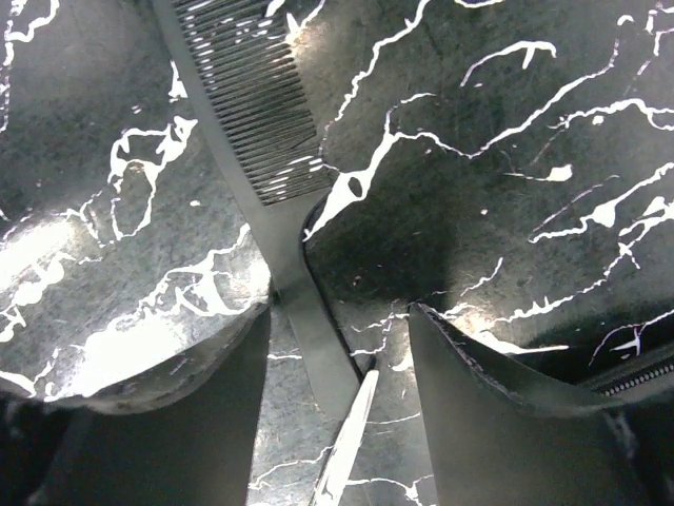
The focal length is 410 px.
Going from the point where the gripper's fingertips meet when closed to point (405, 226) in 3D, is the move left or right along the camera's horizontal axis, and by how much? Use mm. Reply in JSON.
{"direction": "right", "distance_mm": 24}

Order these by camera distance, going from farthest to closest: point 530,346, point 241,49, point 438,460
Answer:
1. point 530,346
2. point 241,49
3. point 438,460

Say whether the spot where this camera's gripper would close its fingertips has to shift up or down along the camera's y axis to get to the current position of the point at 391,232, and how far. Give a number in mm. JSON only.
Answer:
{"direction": "up", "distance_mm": 28}

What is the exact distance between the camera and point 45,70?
135 millimetres

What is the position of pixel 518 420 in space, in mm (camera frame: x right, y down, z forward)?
(24, 22, 55)

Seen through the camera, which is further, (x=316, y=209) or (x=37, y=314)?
(x=37, y=314)

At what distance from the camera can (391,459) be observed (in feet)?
0.58

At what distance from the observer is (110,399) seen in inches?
2.66

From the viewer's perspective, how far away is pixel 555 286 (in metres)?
0.14

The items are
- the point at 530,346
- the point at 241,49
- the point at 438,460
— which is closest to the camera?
the point at 438,460

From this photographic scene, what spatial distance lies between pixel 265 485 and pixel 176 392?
0.14m

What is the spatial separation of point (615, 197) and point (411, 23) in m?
0.09

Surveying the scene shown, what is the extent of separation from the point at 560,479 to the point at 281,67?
125mm

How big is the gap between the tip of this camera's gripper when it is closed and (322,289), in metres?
0.01

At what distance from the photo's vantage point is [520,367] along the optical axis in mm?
87

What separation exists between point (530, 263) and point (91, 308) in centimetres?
16.9

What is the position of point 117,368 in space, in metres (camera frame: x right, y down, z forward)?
(-0.096, 0.047, 0.175)

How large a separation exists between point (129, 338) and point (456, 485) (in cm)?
14.0

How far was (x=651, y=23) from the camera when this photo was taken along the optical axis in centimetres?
11.5

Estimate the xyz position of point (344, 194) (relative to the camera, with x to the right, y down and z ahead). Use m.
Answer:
(0.001, -0.021, 0.140)

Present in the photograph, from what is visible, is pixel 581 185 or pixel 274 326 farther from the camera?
pixel 274 326

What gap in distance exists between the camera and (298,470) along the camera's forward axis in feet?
0.61

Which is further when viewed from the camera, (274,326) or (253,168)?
(274,326)

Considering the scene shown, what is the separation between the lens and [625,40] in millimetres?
117

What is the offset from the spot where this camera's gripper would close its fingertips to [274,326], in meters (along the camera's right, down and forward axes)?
(-0.024, 0.007, 0.011)

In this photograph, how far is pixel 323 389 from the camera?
16.8cm

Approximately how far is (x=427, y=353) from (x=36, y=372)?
0.567ft
